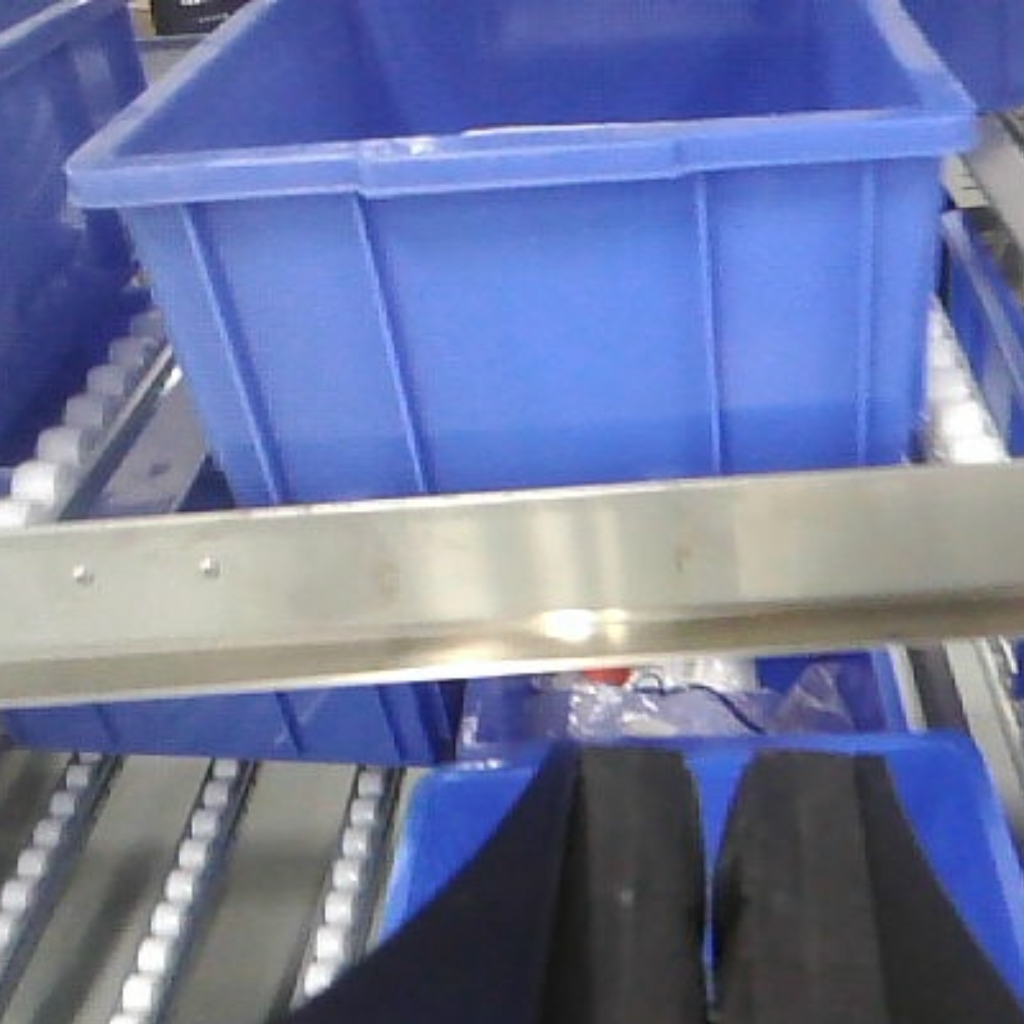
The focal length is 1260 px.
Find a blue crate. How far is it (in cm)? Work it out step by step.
Pixel: (469, 244)
Opposite edges: (142, 252), (933, 252)
Span in the image = 933 − 142 = 791 px
Real span ≈ 32.9 cm
Depth = focal length × real span ÷ span in the image = 1260 × 32.9 ÷ 791 = 52.4 cm
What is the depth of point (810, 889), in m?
0.09
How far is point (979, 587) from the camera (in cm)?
56.6
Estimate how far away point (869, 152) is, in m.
0.51
